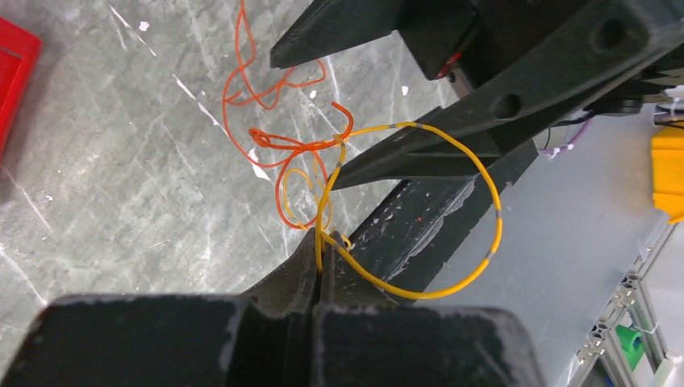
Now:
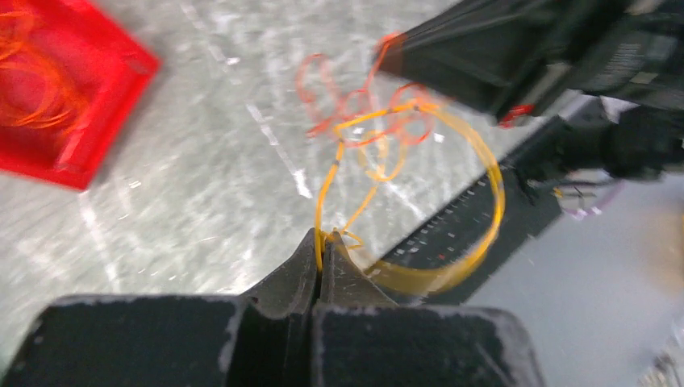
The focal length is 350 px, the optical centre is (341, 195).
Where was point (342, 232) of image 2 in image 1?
[310, 211]
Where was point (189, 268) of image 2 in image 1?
[142, 280]
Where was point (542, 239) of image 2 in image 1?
[518, 184]
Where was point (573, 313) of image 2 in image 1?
[552, 250]
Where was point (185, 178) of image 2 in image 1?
[114, 180]
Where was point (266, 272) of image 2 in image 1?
[232, 269]
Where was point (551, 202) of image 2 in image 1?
[527, 145]
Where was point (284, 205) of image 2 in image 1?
[239, 193]
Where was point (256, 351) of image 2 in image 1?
on the gripper
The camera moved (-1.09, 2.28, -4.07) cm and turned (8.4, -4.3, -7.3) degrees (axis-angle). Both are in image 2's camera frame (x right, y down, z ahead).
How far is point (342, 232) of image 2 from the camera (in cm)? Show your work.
Same point in image 1: (310, 211)
Lens distortion: small
Without the rotation = (310, 211) rotated by (-8.4, 4.3, 7.3) degrees = (331, 260)
Disparity in y = 260 - 232 = 28 px
Pixels from centre = 260 - 195 = 65 px
Depth = (focal length × move down - pixels from centre × move ahead) / disparity = (350 × 2.28 - 65 × (-4.07)) / 28 = (798 - (-264.55)) / 28 = 1062.55 / 28 = 37.9 cm
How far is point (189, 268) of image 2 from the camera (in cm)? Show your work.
Same point in image 1: (142, 280)
Lens distortion: small
Without the rotation = (142, 280) rotated by (-8.4, 4.3, 7.3) degrees = (156, 307)
Disparity in y = 307 - 268 = 39 px
Pixels from centre = 307 - 195 = 112 px
Depth = (focal length × move down - pixels from centre × move ahead) / disparity = (350 × 2.28 - 112 × (-4.07)) / 39 = (798 - (-455.84)) / 39 = 1253.84 / 39 = 32.1 cm
